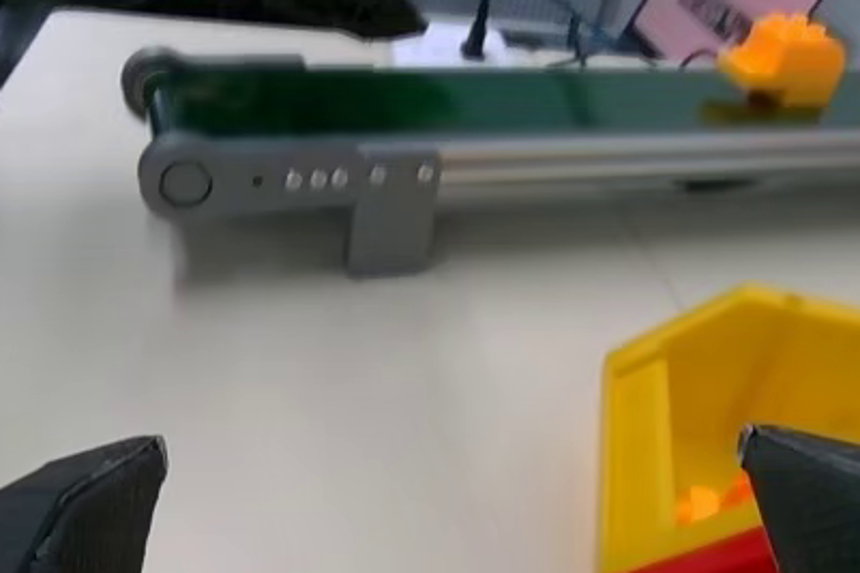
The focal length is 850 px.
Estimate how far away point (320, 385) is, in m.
0.360
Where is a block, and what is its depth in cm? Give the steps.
Pixel: (781, 54)
Endpoints: (750, 24), (824, 108)
Size in pixels = √((824 - 750)² + (108 - 24)²) = 112 px
Actual size ≈ 6.6 cm
Depth = focal length · actual size / size in pixels = 850 · 6.6 / 112 = 50.1 cm
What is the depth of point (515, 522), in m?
0.310
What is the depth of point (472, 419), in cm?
35.2
